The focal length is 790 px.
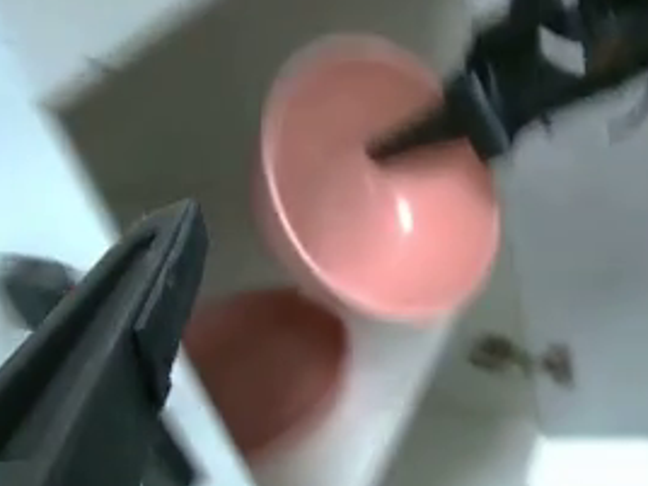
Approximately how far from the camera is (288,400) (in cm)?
53.4

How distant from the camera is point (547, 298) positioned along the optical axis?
715 millimetres

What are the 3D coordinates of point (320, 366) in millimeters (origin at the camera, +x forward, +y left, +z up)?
(553, 0, -85)

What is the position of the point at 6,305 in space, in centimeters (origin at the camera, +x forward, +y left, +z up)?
(23.8, 8.7, -1.8)

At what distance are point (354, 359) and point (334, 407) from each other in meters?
0.049

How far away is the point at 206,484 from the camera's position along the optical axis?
325mm

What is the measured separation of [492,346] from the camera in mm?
769

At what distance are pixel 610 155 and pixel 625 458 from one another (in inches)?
17.97

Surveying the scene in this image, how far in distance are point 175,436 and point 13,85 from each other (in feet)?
0.422

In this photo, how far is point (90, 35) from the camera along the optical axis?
0.269 metres

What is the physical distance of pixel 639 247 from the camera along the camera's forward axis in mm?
654

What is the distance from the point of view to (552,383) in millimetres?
771

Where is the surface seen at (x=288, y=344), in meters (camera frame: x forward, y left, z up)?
(0.577, 0.023, -0.073)

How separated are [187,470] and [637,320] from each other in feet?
1.735

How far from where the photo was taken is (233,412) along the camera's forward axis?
53.5 cm

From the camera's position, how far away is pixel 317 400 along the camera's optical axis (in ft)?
1.740
